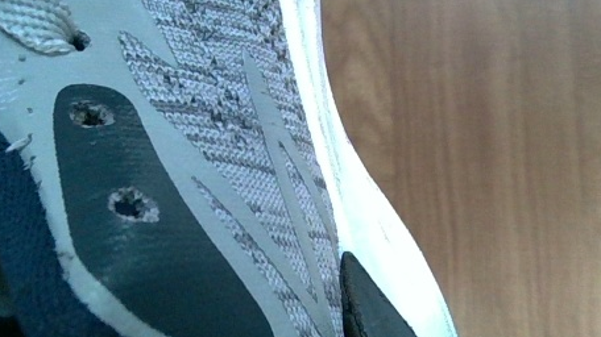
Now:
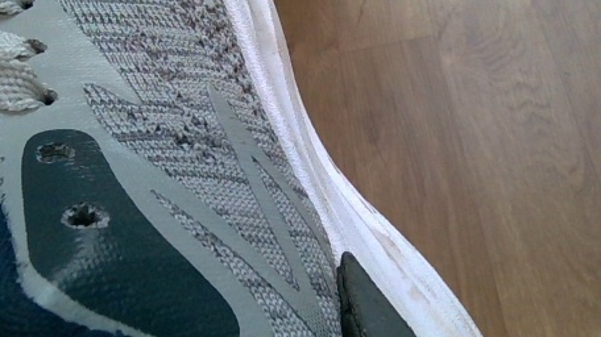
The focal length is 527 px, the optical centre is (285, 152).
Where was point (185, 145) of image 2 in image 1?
moved
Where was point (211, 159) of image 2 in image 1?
moved
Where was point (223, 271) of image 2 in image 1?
moved
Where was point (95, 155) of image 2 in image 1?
moved
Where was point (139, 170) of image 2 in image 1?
moved
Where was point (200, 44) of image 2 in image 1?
moved
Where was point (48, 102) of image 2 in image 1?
moved
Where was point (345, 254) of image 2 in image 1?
on the gripper
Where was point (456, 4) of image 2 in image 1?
out of view
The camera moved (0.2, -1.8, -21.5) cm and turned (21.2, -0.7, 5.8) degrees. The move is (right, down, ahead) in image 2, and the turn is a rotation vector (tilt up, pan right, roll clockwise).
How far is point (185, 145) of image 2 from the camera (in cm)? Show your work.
Same point in image 1: it moved, so can't triangulate
Depth by eye ≈ 7.7 cm
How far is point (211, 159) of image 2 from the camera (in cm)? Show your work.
Same point in image 1: it moved, so can't triangulate
Depth by eye ≈ 7.8 cm
